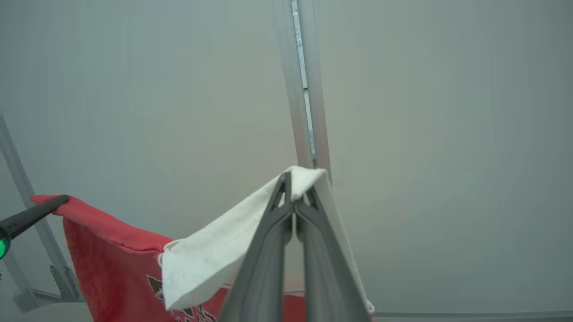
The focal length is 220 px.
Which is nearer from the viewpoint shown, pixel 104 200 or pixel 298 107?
pixel 298 107

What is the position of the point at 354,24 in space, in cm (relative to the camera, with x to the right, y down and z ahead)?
(11.9, -23.8, 37.7)

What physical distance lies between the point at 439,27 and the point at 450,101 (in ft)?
0.41

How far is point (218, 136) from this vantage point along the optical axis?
0.44 m

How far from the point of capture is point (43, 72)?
0.52 metres

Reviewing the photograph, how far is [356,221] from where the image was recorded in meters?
0.47

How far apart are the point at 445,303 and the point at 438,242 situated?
152 mm

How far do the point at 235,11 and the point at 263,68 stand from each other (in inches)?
4.18

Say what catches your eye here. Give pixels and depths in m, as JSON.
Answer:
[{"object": "metal rail", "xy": [305, 89], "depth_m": 0.386}]

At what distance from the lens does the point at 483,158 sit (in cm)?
38.8

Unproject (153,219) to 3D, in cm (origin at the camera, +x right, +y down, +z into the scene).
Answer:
(-33.2, 14.9, 54.6)

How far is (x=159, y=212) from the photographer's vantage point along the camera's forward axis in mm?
535

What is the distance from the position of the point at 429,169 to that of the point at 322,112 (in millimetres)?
233

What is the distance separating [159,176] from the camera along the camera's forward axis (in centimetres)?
50.1

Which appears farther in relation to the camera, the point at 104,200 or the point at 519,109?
the point at 104,200

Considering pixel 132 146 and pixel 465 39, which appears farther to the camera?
pixel 132 146

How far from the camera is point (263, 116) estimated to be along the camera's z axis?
1.345ft

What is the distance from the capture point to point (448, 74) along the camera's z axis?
0.37 meters
